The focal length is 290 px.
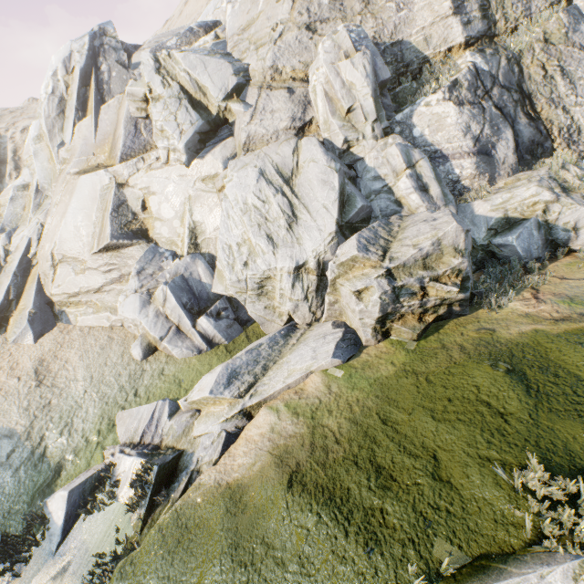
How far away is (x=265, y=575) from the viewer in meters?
4.21

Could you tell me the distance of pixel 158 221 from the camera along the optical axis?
12.3m

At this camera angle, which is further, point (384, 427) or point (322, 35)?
point (322, 35)

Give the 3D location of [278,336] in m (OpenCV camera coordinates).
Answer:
(-0.40, 1.35, 8.88)

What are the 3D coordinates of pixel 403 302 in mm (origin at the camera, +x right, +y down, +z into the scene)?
(2672, 251, 6980)

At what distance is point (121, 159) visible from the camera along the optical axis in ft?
44.4

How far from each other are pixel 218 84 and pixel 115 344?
1122 centimetres

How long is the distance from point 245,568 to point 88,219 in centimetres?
1443

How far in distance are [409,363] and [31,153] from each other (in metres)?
24.9

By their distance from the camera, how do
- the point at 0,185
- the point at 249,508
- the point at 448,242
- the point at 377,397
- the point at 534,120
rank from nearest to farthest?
the point at 249,508
the point at 377,397
the point at 448,242
the point at 534,120
the point at 0,185

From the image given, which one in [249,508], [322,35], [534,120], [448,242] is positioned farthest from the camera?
[322,35]

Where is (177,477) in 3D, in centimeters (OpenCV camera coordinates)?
(-267, 432, 680)

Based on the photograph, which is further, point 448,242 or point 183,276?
point 183,276

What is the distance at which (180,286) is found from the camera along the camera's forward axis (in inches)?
420

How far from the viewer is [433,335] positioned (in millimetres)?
7109

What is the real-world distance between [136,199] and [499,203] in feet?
44.6

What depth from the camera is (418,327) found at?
23.3 feet

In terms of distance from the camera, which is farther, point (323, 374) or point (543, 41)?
point (543, 41)

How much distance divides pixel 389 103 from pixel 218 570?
13145 mm

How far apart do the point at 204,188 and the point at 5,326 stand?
10790 mm

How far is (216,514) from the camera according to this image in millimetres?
5293

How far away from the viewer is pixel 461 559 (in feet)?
11.4

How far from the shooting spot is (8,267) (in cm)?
1443
